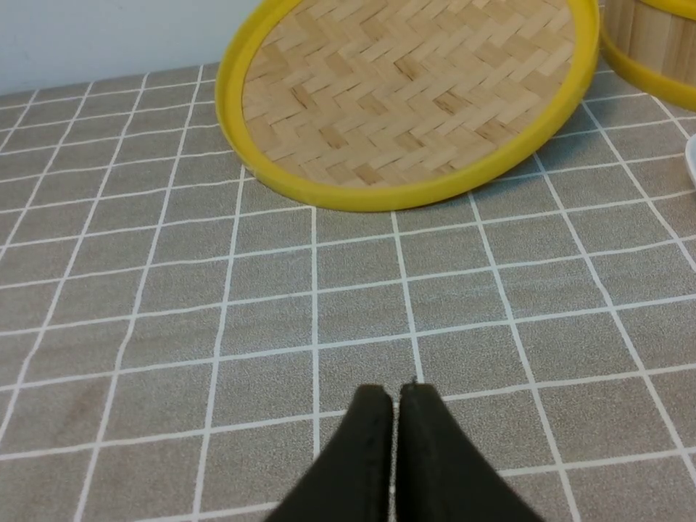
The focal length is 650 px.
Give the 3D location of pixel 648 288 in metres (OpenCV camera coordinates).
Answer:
(0.147, 0.014, 0.313)

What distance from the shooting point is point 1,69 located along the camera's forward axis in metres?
0.589

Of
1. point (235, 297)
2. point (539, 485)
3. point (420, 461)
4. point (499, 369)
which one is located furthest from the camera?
point (235, 297)

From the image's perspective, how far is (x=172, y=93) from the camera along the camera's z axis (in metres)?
0.544

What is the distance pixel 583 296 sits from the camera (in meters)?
0.315

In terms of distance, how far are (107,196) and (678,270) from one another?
346 mm

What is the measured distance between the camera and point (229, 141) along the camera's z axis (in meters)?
0.440

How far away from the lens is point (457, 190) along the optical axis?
1.237 feet

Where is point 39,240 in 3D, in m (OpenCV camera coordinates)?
(-0.187, -0.012, 0.411)

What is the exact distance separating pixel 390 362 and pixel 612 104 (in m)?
0.266

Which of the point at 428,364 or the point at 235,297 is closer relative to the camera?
the point at 428,364

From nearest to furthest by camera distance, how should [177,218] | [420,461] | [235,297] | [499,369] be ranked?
1. [420,461]
2. [499,369]
3. [235,297]
4. [177,218]

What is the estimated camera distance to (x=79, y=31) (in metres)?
0.571

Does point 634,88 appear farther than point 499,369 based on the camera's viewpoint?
Yes

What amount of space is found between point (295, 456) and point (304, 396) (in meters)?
0.030

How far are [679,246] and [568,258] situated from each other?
2.24 inches

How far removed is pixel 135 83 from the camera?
56.8 centimetres

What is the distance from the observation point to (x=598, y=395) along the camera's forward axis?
0.273 metres

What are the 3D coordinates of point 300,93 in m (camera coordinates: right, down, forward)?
(-0.034, -0.121, 0.477)

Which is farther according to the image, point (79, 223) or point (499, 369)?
point (79, 223)

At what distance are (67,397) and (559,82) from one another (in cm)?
32.4

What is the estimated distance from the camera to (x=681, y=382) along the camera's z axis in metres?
0.272

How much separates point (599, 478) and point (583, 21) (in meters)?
0.296
